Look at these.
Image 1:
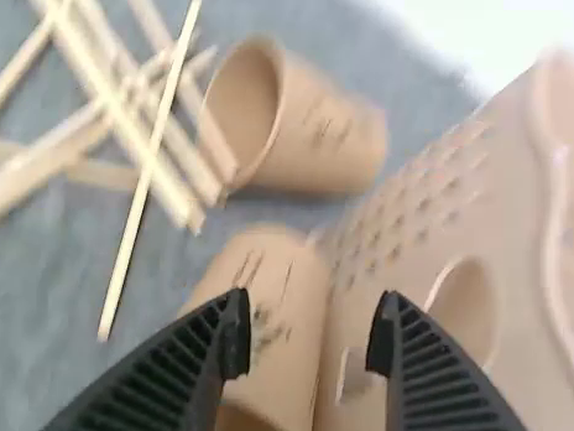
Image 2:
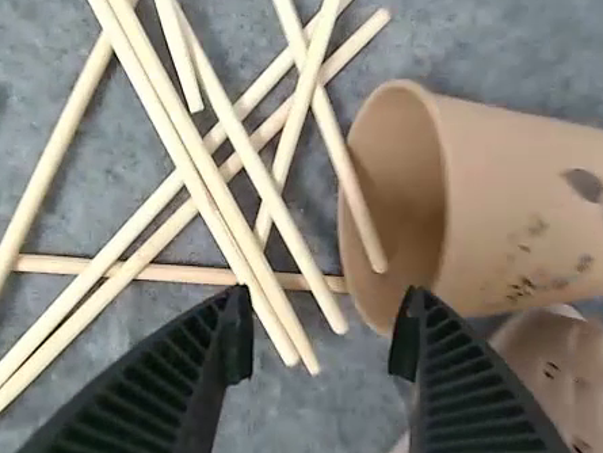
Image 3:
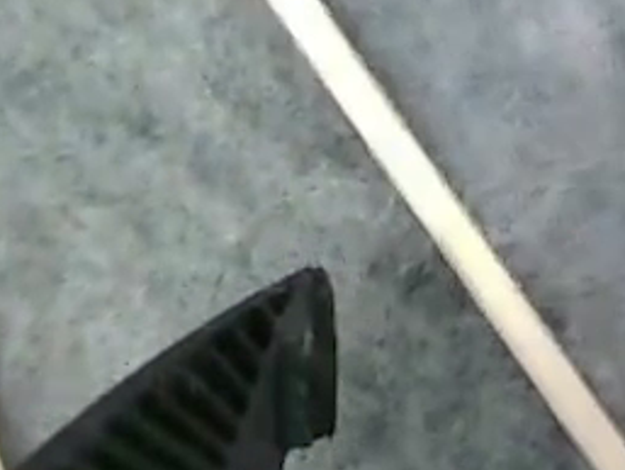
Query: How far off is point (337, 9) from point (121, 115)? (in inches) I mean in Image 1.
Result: Approximately 8.5 in.
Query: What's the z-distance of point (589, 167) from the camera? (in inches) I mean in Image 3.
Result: Approximately 6.6 in.
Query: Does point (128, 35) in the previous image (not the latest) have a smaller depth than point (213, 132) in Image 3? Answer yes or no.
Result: No.
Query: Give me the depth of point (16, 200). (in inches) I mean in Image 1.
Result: Approximately 9.4 in.
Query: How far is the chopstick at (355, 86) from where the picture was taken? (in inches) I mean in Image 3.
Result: Approximately 6.3 in.
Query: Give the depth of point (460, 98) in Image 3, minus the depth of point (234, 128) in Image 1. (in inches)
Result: -5.9 in.
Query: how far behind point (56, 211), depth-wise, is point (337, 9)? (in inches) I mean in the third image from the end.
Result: Approximately 7.2 in.
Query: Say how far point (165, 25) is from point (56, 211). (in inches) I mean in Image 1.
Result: Approximately 5.6 in.
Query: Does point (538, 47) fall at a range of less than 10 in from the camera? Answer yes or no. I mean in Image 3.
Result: Yes.
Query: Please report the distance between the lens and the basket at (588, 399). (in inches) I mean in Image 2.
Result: Approximately 7.2 in.
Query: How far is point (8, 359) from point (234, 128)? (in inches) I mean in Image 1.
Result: Approximately 6.5 in.
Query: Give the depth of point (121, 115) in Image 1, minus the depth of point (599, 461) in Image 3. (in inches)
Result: 4.7 in.
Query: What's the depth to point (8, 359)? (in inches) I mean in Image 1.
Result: Approximately 8.3 in.
